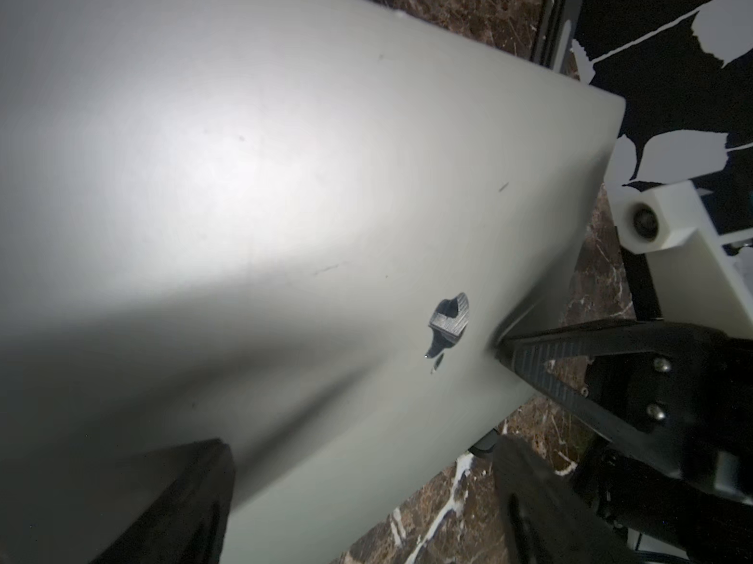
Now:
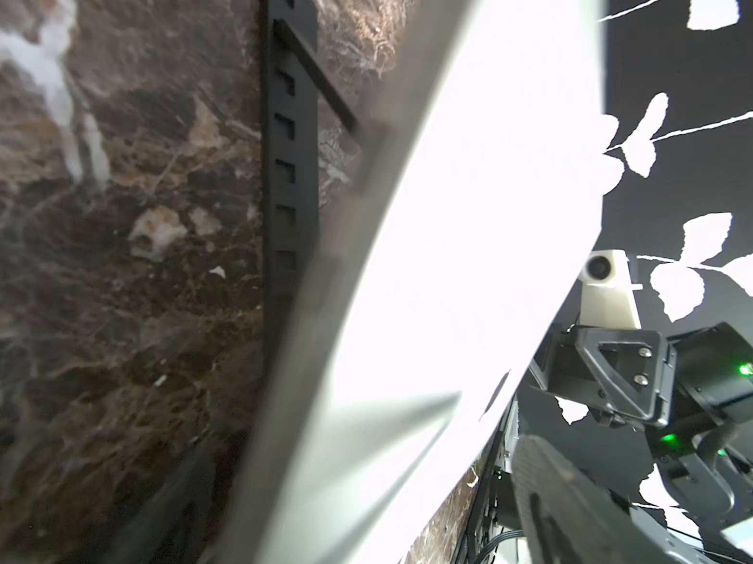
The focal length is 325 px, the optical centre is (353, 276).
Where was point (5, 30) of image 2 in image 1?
out of view
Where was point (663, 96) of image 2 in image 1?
out of view
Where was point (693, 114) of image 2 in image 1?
out of view
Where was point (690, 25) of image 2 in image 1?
out of view
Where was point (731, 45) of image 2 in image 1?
out of view
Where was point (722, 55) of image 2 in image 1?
out of view
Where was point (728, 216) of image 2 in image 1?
out of view
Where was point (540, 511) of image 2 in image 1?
on the gripper
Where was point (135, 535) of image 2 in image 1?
on the gripper
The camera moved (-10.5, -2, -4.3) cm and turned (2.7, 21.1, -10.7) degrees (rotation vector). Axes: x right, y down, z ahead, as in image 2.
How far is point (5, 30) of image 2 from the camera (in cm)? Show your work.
In image 1: out of view, so can't triangulate
Estimated depth: about 6.8 cm
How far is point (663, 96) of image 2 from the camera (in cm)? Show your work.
In image 1: out of view, so can't triangulate
Estimated depth: about 51.5 cm
